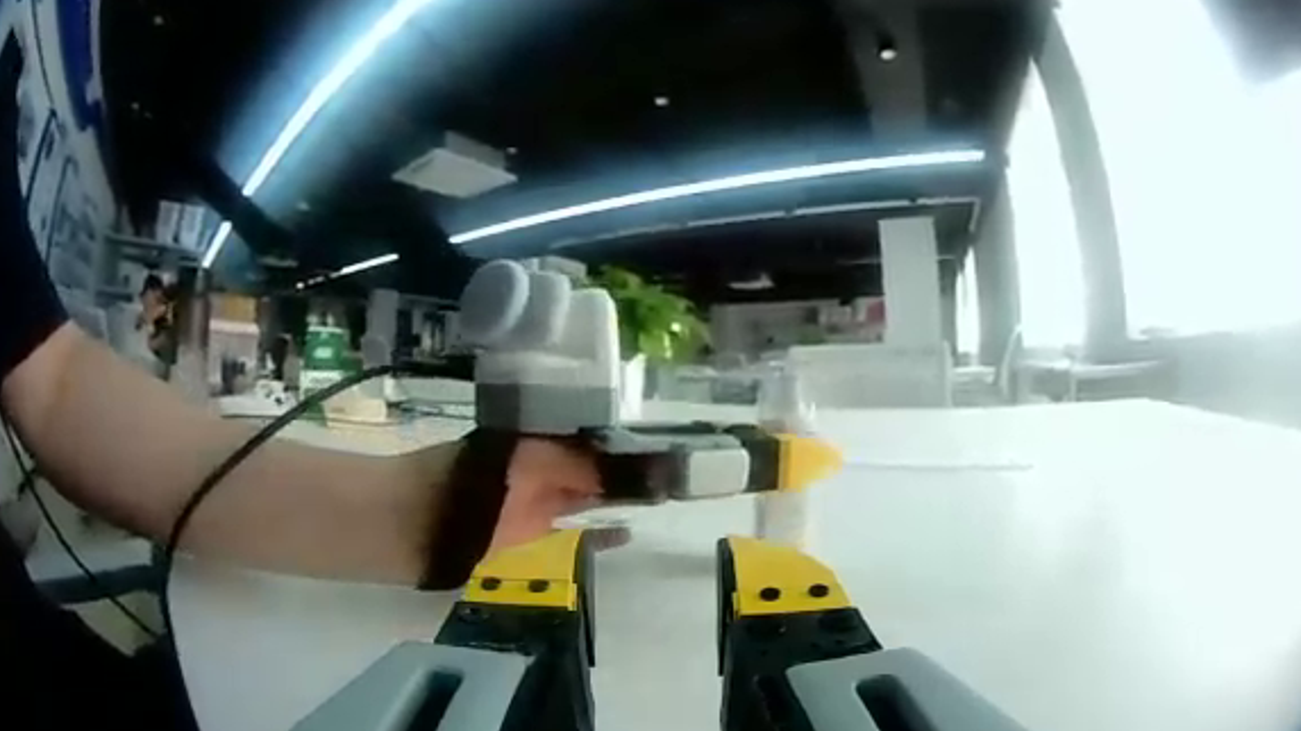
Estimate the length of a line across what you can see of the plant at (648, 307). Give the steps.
True span ≈ 19.8 cm
Endpoints: (633, 273), (673, 360)
Span in pixels = √((673 - 633)² + (360 - 273)²) = 96 px
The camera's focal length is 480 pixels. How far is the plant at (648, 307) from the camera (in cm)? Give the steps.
Distance from the camera = focal length × true span / span in pixels = 480 × 19.8 / 96 = 99.0 cm
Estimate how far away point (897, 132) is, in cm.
323.6
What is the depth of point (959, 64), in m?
2.460
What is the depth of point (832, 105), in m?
3.041
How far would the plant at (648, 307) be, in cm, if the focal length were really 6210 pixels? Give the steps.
Distance from the camera = focal length × true span / span in pixels = 6210 × 19.8 / 96 = 1280.8 cm
